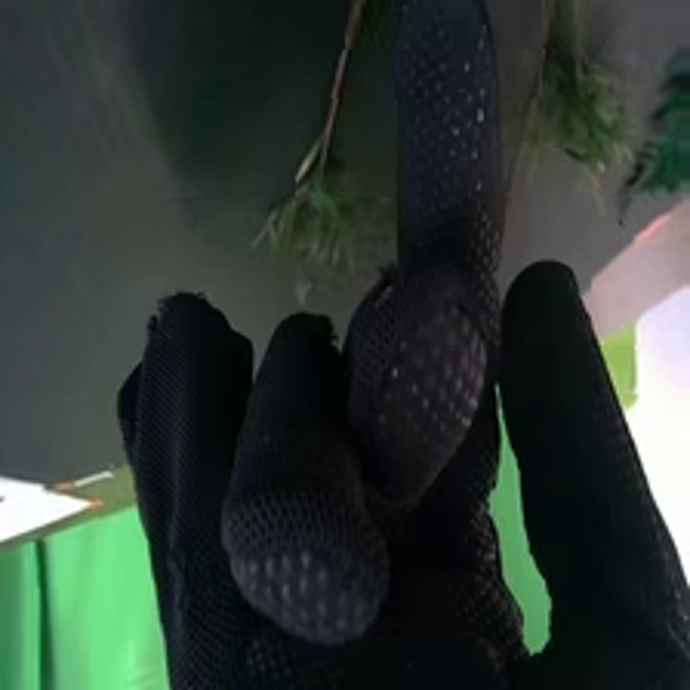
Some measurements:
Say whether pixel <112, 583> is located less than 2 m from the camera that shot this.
yes

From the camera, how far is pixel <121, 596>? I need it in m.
1.075

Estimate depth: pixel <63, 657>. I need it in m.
1.041

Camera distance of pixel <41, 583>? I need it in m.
1.074

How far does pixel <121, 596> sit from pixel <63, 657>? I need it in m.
0.181

